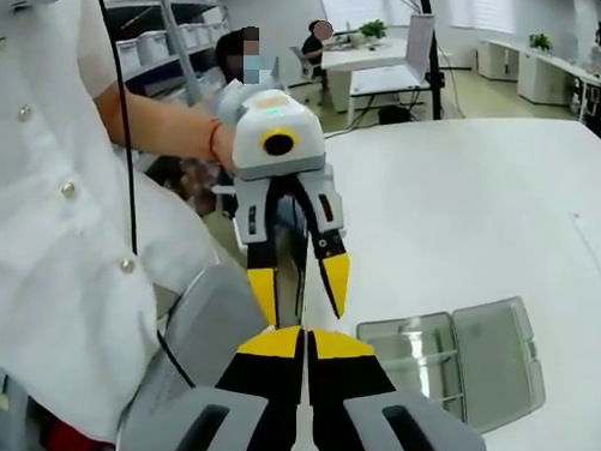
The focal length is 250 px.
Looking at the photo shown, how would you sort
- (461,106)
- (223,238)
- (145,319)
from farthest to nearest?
(461,106)
(223,238)
(145,319)

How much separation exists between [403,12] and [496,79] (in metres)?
2.046

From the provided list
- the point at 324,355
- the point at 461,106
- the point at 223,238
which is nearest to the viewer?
the point at 324,355

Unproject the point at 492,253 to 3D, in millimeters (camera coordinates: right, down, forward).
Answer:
(310, 49, 325)

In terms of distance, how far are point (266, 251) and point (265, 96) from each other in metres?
0.121

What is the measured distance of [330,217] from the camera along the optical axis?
205 mm

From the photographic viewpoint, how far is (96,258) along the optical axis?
151mm

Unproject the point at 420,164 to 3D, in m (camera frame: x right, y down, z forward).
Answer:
(0.277, -0.139, 0.530)

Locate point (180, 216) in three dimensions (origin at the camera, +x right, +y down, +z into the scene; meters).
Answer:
(-0.137, -0.009, 0.268)

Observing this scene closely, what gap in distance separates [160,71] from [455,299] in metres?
2.409

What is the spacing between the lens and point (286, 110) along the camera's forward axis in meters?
0.165

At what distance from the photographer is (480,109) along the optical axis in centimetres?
218.9

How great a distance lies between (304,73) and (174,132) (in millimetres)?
3347

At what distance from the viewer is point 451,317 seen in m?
0.247

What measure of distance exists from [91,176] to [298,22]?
4972 millimetres

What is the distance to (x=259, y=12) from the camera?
3.433 meters

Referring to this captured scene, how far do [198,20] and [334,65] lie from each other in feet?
7.302

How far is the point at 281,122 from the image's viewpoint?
0.165 metres

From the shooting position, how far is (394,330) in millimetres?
298

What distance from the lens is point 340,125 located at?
2421 millimetres

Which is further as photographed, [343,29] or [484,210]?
[343,29]

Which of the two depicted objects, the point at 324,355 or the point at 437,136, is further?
the point at 437,136
